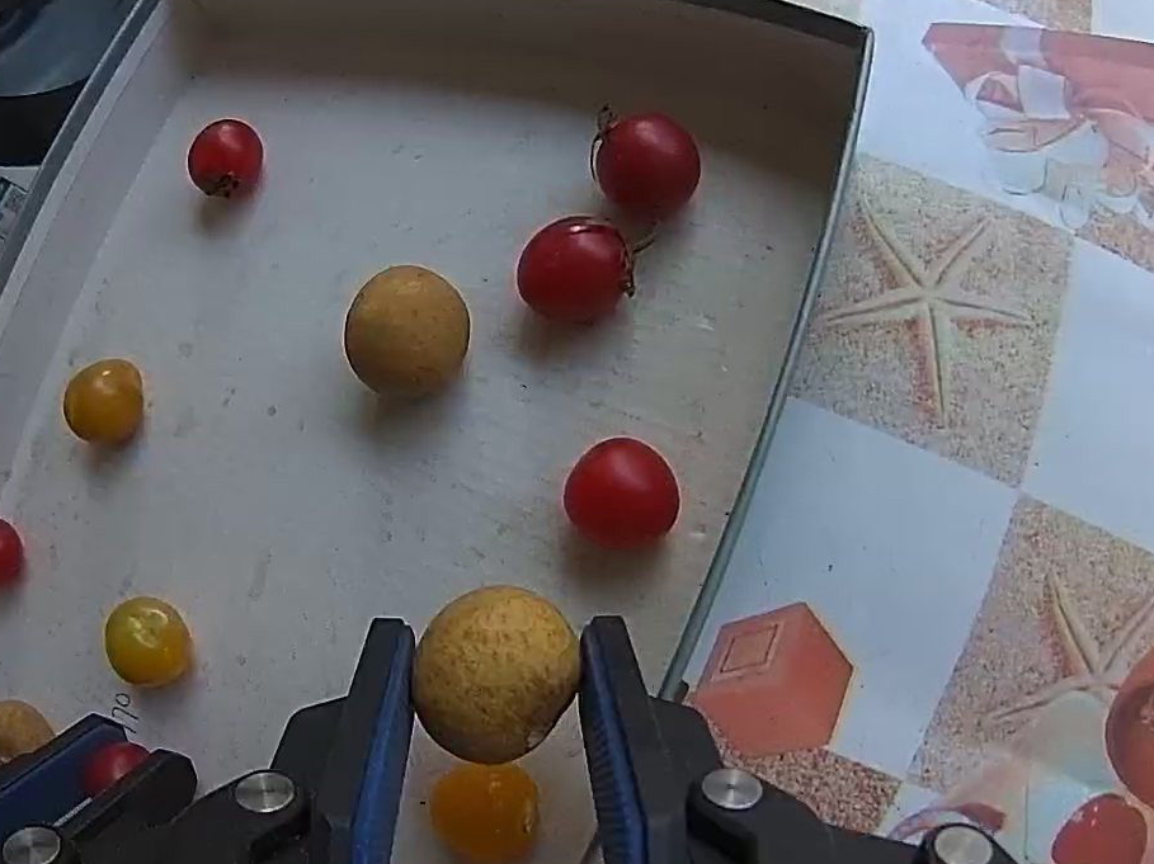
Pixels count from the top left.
Operator: Suppose this picture is shown in an ordinary, unmirrored preview. Does the round tan fruit seen at (494, 666) appear on the left or right side of the brown fruit seen at (14, 730)?
[A] left
[B] right
Robot: [B]
Operator: If the brown fruit seen at (14, 730) and the round tan fruit seen at (494, 666) were swept leftward together in the camera's view, which of the round tan fruit seen at (494, 666) or the brown fruit seen at (14, 730) would be at the back, liable to be bumped from behind?
[A] the round tan fruit
[B] the brown fruit
Robot: [A]
Operator: Moving at the same steady speed straight from the camera, which could the gripper reach first, the brown fruit seen at (14, 730) or the round tan fruit seen at (494, 666)?
[A] the round tan fruit
[B] the brown fruit
Robot: [A]
